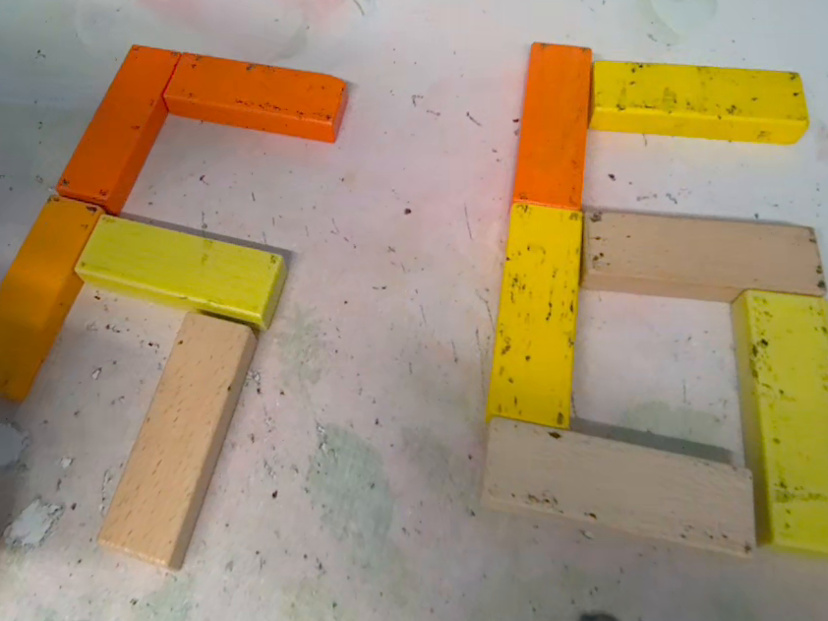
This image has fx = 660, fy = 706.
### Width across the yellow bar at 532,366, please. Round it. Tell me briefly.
For the yellow bar at 532,366, the width is 3 centimetres.

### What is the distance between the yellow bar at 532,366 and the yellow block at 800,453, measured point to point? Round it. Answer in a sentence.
The actual distance between the yellow bar at 532,366 and the yellow block at 800,453 is close to 9 centimetres.

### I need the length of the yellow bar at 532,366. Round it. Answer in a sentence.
The actual length of the yellow bar at 532,366 is close to 9 centimetres.

